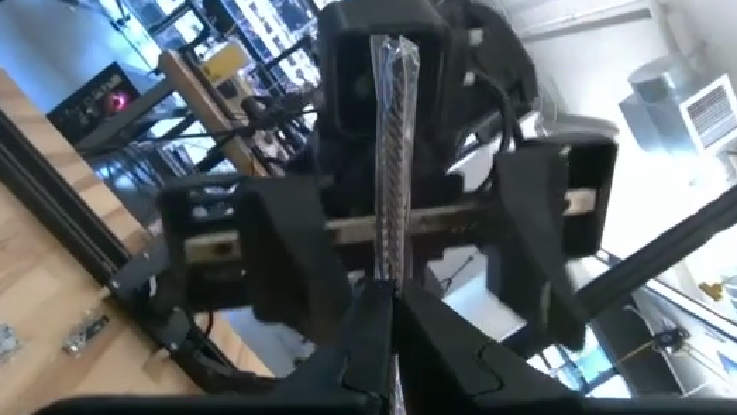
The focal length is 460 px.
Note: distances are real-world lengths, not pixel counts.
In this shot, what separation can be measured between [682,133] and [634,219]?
4.393 feet

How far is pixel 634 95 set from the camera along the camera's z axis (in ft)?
9.401

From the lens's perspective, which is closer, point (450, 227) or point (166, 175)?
point (450, 227)

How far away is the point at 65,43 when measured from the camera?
3038mm

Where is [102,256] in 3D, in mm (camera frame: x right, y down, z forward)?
(-342, 62, 572)

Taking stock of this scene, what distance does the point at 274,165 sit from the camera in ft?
6.347

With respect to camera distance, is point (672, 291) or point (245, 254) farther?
point (672, 291)

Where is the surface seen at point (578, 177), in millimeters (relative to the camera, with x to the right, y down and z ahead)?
(88, -13, 194)

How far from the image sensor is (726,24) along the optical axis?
2.491 m

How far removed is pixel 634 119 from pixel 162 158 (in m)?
2.926

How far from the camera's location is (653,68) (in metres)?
2.723

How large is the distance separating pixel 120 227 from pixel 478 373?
0.730m

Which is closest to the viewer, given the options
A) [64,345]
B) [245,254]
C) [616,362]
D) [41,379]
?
[245,254]

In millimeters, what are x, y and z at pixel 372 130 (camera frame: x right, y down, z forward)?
(2, -32, 191)

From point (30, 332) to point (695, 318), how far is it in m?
3.965

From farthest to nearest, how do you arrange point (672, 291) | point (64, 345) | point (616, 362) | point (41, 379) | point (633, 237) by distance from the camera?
point (616, 362) > point (633, 237) > point (672, 291) > point (64, 345) > point (41, 379)

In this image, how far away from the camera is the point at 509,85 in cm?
25.1

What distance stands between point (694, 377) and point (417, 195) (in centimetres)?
533.3

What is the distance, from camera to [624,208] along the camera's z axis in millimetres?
3913

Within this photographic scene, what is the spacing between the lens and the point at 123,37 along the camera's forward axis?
13.287ft

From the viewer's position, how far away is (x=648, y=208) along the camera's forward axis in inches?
144.87

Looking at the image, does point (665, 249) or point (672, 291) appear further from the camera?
point (672, 291)

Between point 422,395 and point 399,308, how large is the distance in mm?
17
